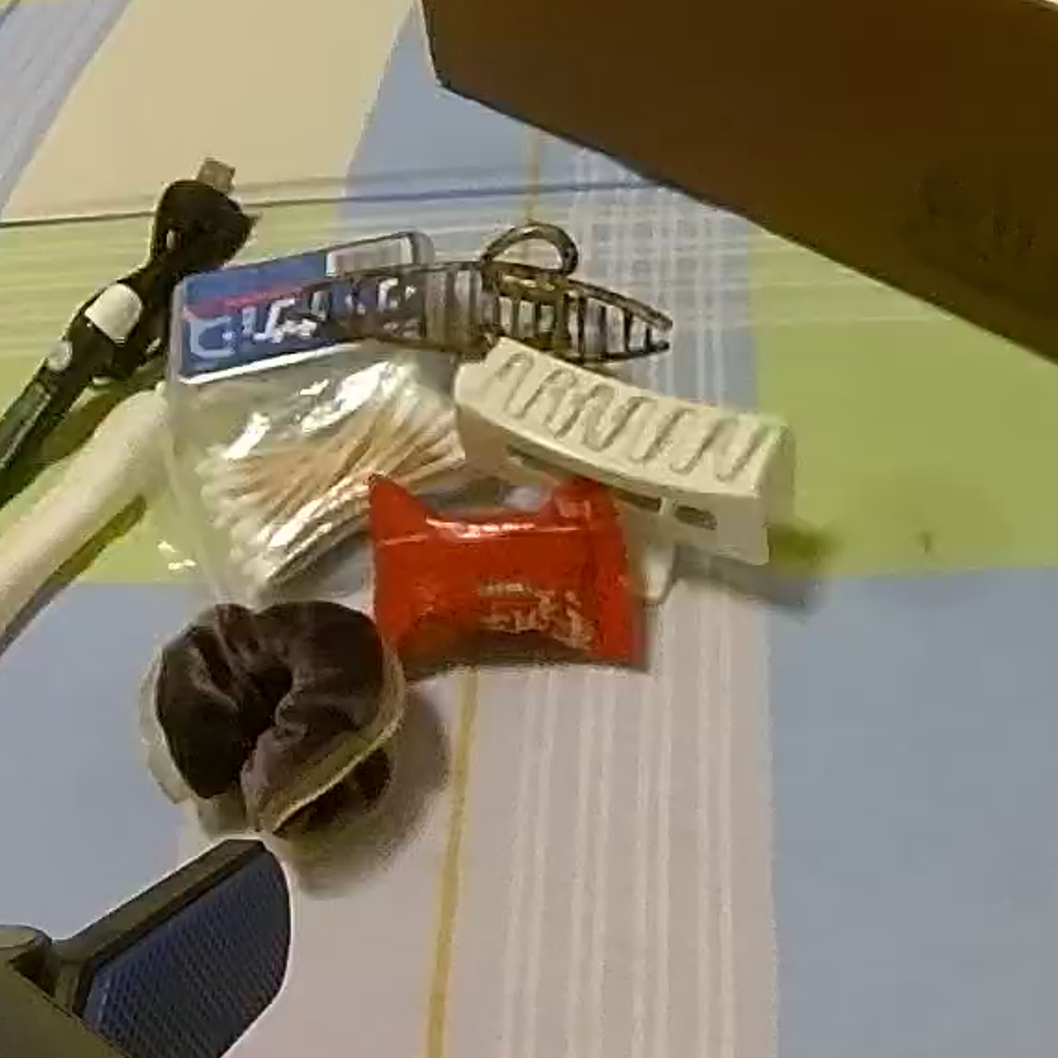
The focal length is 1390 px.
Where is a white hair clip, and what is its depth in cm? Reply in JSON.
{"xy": [627, 436], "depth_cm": 35.7}
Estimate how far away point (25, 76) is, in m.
0.551
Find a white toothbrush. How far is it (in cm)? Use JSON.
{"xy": [4, 591], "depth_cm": 36.8}
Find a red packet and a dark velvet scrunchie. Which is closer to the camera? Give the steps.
Red packet: at (510, 591), depth ≈ 35.2 cm
Dark velvet scrunchie: at (275, 703), depth ≈ 31.5 cm
Depths: 31.5 < 35.2
Closer to the camera: dark velvet scrunchie
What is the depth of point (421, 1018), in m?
0.300
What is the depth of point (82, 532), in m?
0.383
